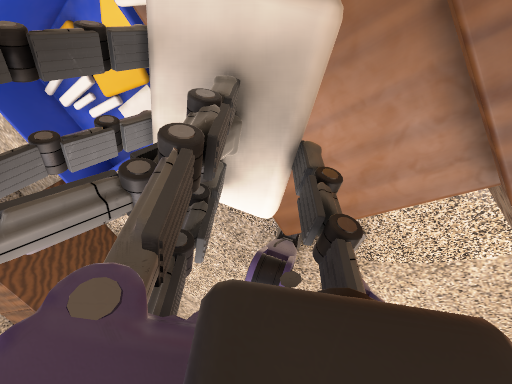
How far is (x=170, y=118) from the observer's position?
0.562ft

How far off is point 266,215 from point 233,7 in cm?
12.4

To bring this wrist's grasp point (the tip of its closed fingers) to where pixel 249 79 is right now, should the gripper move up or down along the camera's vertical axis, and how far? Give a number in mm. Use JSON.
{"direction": "up", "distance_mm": 44}

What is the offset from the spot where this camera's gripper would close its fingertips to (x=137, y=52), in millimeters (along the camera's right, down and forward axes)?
(-72, -65, 3)

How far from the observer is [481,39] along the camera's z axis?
0.244m

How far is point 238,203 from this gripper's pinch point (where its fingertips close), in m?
0.050

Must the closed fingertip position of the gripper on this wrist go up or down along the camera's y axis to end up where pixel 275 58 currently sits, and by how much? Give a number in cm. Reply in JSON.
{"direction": "up", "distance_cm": 5.0}

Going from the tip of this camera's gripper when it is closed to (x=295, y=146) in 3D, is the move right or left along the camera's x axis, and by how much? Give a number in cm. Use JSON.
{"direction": "right", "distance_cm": 2.0}

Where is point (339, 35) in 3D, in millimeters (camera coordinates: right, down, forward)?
(98, -184, 321)

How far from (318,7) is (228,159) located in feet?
0.307

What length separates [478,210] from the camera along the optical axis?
2.602 ft

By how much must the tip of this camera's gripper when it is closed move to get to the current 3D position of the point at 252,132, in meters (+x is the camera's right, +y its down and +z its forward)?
(-0.006, -0.020, 0.006)

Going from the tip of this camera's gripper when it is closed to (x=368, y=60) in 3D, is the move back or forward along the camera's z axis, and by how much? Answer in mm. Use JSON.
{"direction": "forward", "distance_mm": 171}

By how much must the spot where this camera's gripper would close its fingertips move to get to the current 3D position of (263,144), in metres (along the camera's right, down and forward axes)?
(0.001, -0.013, 0.008)

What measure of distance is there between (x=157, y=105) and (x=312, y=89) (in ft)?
0.311

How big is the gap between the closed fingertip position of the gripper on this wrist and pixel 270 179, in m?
0.022

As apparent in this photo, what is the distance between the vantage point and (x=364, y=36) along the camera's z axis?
31.3 cm

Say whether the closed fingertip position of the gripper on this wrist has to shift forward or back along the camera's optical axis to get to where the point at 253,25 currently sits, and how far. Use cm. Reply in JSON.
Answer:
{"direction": "back", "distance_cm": 2.6}

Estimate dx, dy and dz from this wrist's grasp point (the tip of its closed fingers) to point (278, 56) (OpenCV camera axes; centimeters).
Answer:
(0.7, -5.0, -2.2)

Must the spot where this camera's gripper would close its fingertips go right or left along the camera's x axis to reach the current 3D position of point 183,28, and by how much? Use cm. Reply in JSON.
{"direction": "left", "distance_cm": 4.0}
